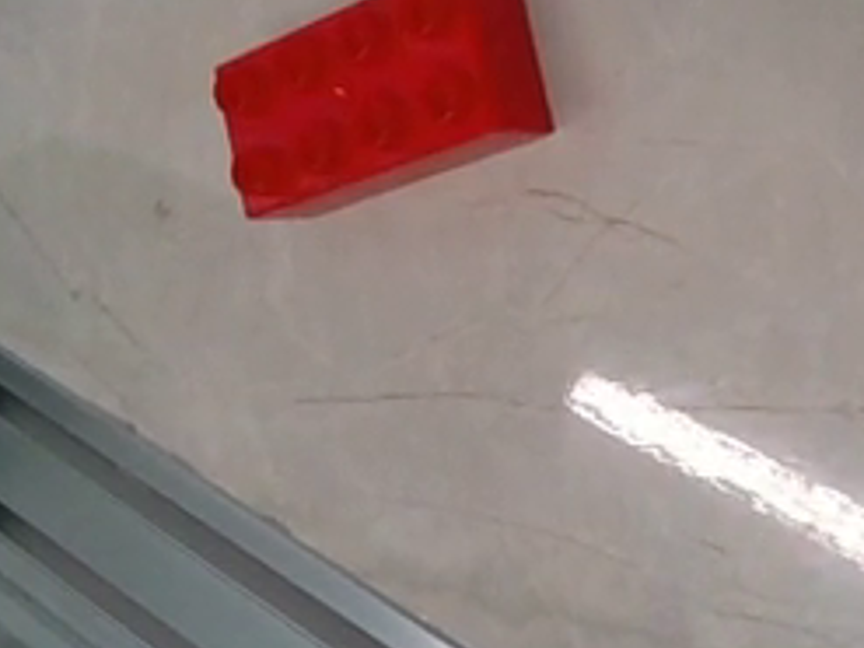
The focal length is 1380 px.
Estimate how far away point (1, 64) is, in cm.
33.7
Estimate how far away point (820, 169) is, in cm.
22.9
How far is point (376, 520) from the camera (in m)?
0.29
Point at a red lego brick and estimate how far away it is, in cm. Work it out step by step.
Location: (418, 78)
Endpoints: (352, 9), (409, 178)
Size in pixels = sqrt((409 - 352)**2 + (178 - 9)**2) = 178 px
Real size ~ 3.3 cm
Depth = focal length * real size / size in pixels = 1380 * 3.3 / 178 = 25.6 cm
